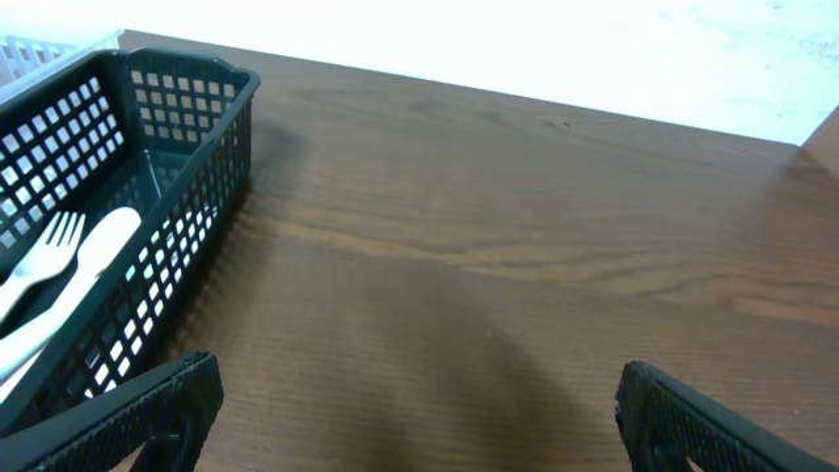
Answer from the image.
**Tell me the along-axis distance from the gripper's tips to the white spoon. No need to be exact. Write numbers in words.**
eighteen centimetres

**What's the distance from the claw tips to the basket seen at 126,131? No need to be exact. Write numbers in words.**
thirty-seven centimetres

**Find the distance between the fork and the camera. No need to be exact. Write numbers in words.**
twenty-seven centimetres

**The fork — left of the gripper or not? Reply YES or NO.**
YES

